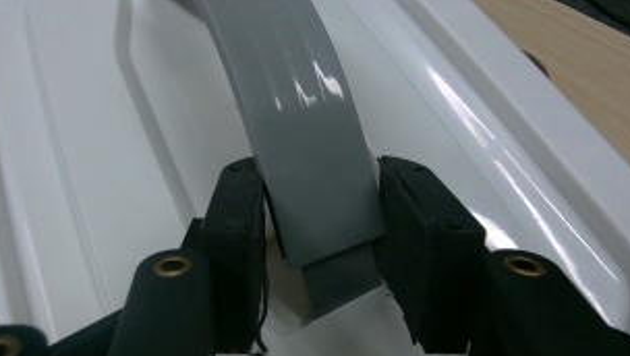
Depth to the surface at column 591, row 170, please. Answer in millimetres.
Roughly 180 millimetres.
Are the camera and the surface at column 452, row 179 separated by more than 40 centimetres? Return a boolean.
false
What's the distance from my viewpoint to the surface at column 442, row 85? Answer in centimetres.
Around 20.4 centimetres.
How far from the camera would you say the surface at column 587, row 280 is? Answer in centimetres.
Around 16.9 centimetres.
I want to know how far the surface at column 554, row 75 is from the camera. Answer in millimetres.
The surface at column 554, row 75 sits about 307 millimetres away.
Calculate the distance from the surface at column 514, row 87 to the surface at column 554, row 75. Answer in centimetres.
Roughly 13.7 centimetres in a straight line.
